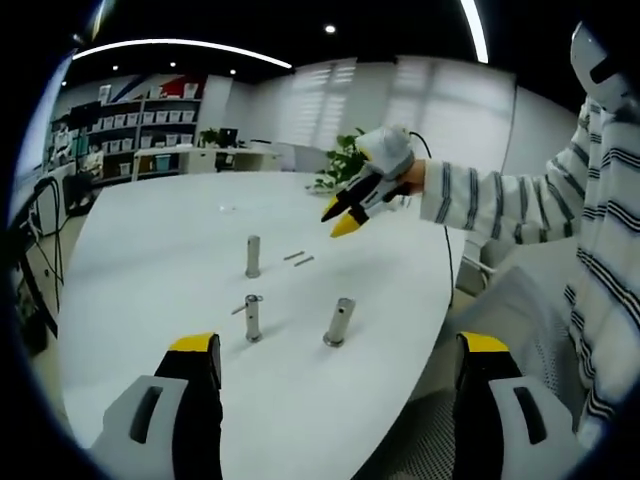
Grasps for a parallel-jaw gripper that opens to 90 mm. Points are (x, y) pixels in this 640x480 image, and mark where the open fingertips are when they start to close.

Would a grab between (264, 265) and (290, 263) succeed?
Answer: No

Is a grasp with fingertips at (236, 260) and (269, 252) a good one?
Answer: Yes

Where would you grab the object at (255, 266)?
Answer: [[240, 256], [265, 254]]

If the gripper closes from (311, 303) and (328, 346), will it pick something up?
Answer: No

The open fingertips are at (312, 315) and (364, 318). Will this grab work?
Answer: Yes

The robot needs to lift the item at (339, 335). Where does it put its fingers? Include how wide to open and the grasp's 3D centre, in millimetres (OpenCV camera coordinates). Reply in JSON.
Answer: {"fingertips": [[331, 302], [352, 341]], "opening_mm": 65, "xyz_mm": [8, 88, 234]}

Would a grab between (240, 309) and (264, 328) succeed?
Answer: Yes

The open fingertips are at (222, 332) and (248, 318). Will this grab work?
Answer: No

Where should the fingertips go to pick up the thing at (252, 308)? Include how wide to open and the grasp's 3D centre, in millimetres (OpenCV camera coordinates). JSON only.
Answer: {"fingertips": [[236, 318], [267, 318]], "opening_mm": 36, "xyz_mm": [-88, 79, 206]}

